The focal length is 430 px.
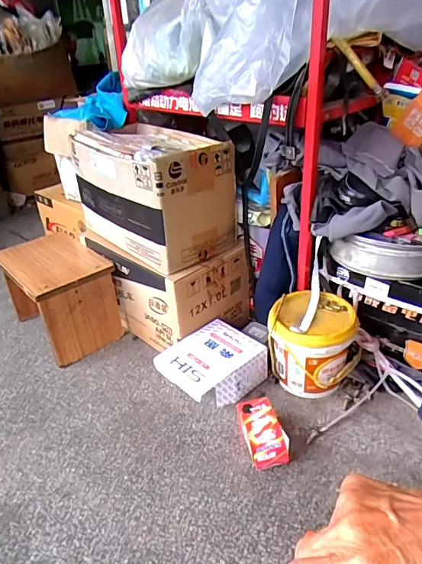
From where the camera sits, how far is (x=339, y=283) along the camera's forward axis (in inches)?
37.60

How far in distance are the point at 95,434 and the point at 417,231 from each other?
2.468 ft

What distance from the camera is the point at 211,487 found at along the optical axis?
0.743 m

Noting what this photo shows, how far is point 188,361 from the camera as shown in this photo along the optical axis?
88.5 cm

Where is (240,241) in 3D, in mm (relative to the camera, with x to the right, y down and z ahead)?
(72, -98, 1035)

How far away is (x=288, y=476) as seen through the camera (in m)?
0.752

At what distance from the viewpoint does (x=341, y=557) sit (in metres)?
0.248

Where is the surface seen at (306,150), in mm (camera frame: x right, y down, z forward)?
(183, -251, 814)

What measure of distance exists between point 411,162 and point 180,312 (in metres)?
0.569

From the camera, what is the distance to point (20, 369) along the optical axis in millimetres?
1027

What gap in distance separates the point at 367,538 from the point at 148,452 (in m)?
0.623

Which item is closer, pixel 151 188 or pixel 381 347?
pixel 151 188

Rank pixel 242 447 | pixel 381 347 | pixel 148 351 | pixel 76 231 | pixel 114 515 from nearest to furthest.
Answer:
pixel 114 515 < pixel 242 447 < pixel 381 347 < pixel 148 351 < pixel 76 231

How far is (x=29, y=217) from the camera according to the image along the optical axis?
1830mm

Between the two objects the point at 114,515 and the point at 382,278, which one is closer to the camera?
the point at 114,515

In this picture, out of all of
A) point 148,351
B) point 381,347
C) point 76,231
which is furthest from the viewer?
point 76,231

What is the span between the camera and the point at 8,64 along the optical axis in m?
1.570

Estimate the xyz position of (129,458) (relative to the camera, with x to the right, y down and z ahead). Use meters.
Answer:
(-0.153, 0.331, 0.800)

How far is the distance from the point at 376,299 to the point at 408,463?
12.45 inches

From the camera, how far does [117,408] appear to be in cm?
91.0

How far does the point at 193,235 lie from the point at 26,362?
532 mm

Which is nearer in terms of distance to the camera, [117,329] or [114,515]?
[114,515]

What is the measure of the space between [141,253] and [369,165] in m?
0.504
